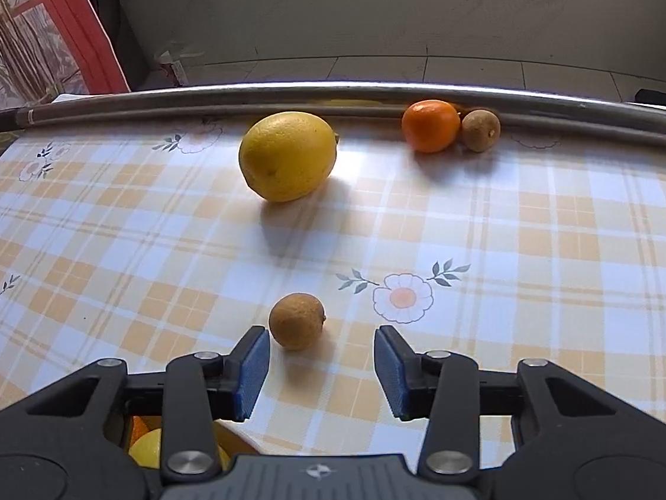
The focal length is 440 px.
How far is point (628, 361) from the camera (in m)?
0.169
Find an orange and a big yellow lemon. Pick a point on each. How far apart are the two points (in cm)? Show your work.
Orange: pixel (428, 123), depth: about 27.4 cm
Big yellow lemon: pixel (287, 152), depth: about 25.3 cm
Gap across the image: about 9.2 cm
Depth gap = 27.4 - 25.3 = 2.1 cm
Straight-line distance = sqrt(gap across the image^2 + depth gap^2) = sqrt(9.2^2 + 2.1^2) = 9.4 cm
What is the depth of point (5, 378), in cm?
23.6
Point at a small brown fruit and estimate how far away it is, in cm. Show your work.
Pixel: (297, 318)
Edges: (296, 293), (296, 350)
Size in the image = 350 - 293 = 57 px
Actual size: about 2.8 cm
Depth = focal length * actual size / size in the image = 440 * 2.8 / 57 = 21.6 cm
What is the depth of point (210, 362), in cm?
9.6
